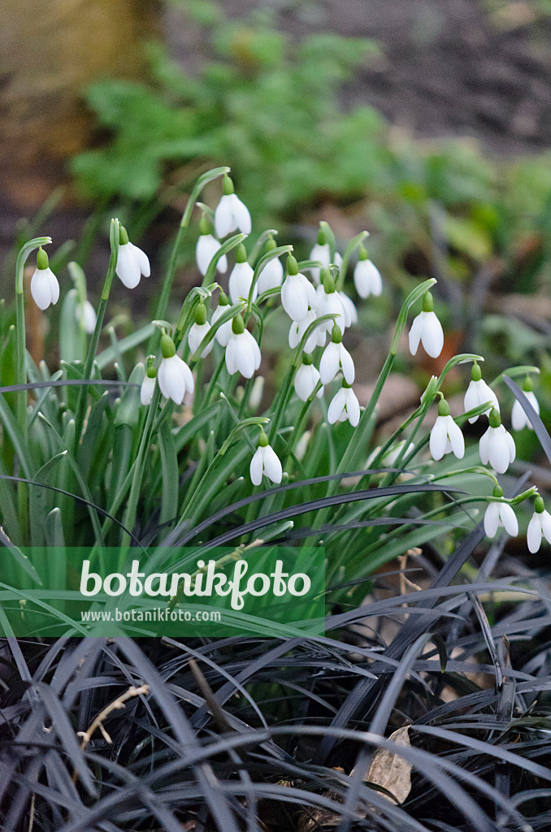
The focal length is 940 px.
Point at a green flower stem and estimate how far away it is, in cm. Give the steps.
Position in the image: (23, 361)
Edges: (23, 539), (30, 240)
Span in the image = sqrt((30 - 23)^2 + (539 - 240)^2) = 299 px
Real span: about 11.8 cm
Depth = focal length * real span / span in the image = 940 * 11.8 / 299 = 37.1 cm
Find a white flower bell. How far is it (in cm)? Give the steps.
Position in the image: (173, 373)
Edges: (165, 335), (180, 404)
Span in the image = sqrt((180 - 165)^2 + (404 - 335)^2) = 71 px
Real span: about 2.5 cm
Depth = focal length * real span / span in the image = 940 * 2.5 / 71 = 33.1 cm
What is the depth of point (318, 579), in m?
0.387
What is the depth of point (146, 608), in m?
0.348
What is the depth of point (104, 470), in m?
0.401
